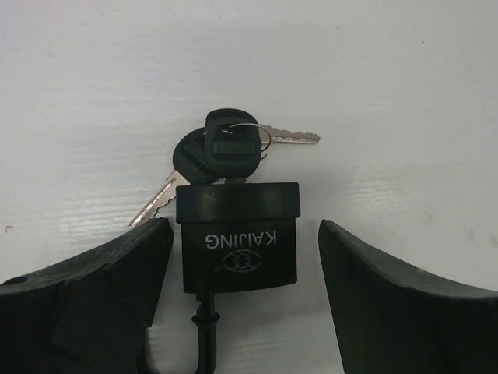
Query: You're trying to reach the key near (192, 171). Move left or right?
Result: Left
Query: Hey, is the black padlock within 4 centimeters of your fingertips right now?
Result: Yes
